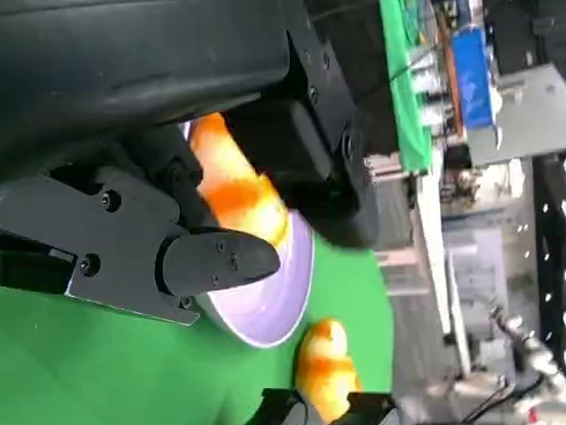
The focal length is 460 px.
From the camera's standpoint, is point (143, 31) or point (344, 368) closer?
point (143, 31)

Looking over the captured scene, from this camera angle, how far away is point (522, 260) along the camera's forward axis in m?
5.158

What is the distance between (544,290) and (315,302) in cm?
556.3

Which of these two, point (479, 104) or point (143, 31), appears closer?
point (143, 31)

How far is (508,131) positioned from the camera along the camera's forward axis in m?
1.402

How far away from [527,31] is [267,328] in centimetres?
238.3

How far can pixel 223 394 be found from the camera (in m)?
0.283

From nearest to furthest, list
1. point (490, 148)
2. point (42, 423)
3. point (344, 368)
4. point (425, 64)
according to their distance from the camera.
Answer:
point (42, 423) → point (344, 368) → point (425, 64) → point (490, 148)

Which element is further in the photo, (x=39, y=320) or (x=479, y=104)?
(x=479, y=104)

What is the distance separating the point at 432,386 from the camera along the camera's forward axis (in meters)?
2.633

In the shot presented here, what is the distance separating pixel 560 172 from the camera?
484.8 centimetres

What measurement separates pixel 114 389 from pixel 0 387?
0.180 ft

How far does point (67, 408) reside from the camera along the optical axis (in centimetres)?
17.9

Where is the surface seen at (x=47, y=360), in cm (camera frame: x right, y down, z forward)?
(-8.8, 5.6, 17.4)

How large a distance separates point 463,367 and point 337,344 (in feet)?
8.528

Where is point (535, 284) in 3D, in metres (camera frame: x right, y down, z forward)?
(2.913, 0.838, 5.139)

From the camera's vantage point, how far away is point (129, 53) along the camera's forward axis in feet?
0.213

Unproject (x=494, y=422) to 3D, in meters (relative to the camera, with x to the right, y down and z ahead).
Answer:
(1.146, 1.140, 2.421)

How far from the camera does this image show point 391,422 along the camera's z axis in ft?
0.755

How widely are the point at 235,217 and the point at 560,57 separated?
2346 millimetres

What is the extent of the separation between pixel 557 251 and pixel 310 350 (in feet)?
18.143

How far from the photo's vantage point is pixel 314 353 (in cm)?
38.2

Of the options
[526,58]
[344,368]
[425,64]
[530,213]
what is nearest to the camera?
[344,368]
